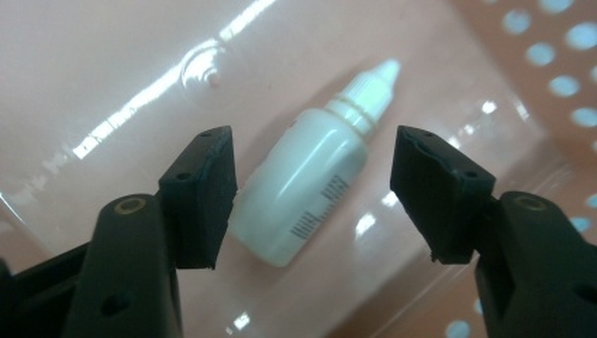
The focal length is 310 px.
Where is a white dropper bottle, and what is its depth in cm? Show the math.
Location: (299, 182)
Edges: (248, 246), (396, 60)
Span in pixels = sqrt((396 - 248)^2 + (246 - 60)^2) = 238 px
Real span: about 9.5 cm
Distance = focal length * real span / span in pixels = 310 * 9.5 / 238 = 12.4 cm
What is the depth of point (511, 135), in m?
0.14
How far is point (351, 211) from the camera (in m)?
0.13
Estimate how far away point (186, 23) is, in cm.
12.4
